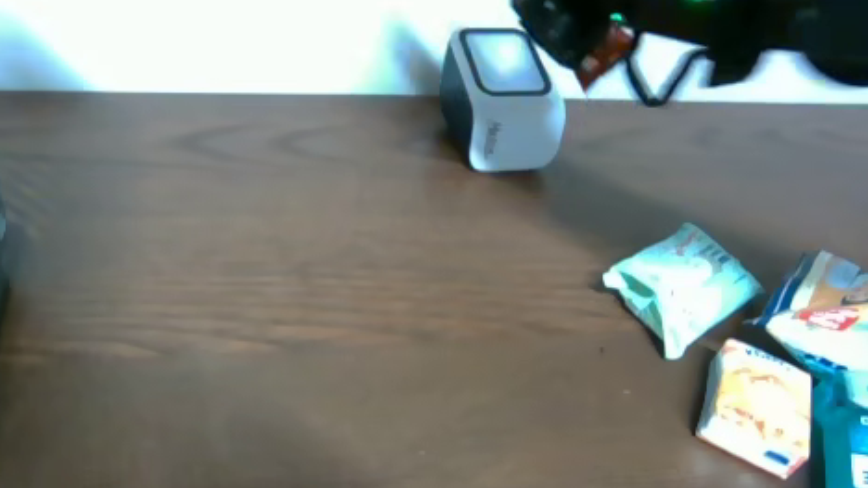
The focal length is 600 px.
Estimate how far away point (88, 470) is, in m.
0.307
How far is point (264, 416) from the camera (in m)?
0.340
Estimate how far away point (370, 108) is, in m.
0.589
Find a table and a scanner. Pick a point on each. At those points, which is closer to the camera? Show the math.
Table: pixel (277, 362), depth ≈ 36.7 cm
Scanner: pixel (503, 104), depth ≈ 48.8 cm
Comparison: 36.7 < 48.8
Closer: table
